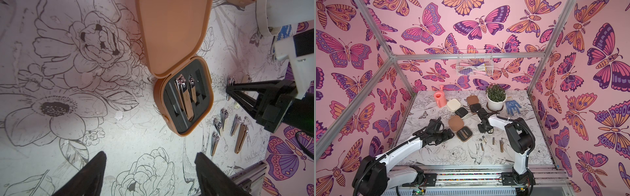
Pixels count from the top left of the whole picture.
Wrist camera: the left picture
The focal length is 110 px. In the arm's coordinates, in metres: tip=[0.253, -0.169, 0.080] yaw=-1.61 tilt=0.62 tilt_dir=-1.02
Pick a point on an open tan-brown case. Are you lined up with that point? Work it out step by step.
Open tan-brown case: pixel (158, 101)
Where the gripper would land if lowered straight down: (126, 128)
Error right in the image ≈ 0.046 m
Error up in the image ≈ 0.033 m
Image right, in the arm's axes = (cos(yaw), sin(yaw)) = (cos(-1.61), sin(-1.61)) = (-0.039, -0.999)
Image up, in the arm's axes = (-sin(yaw), cos(yaw)) = (0.999, -0.039)
Move = error right × image right + error up × image up = 0.046 × (-0.039, -0.999) + 0.033 × (0.999, -0.039) = (0.031, -0.047) m
Goal = tip + move = (0.253, -0.169) + (0.031, -0.047) = (0.284, -0.216) m
Distance to move = √(0.031² + (-0.047)²) = 0.056 m
Lined up (within 0.02 m)? 0.056 ≥ 0.02, so no
